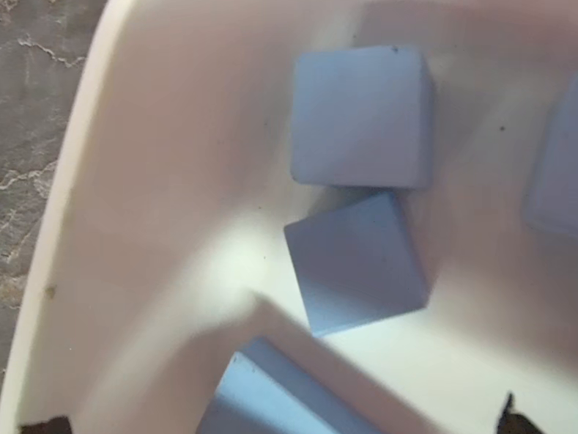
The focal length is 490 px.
Check whether the blue brick near 357,269 measures more than 17 mm from side to side. (Y/N) Y
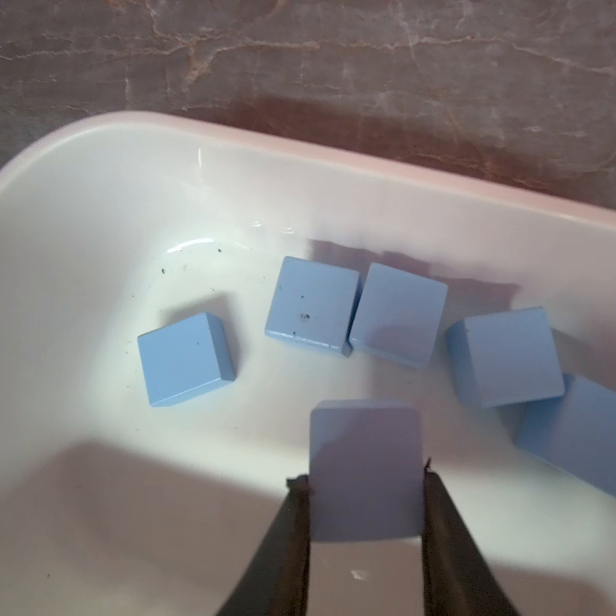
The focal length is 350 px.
Check whether the matte sky-blue cube near 316,296 measures more than 80 mm from side to side. (Y/N) N
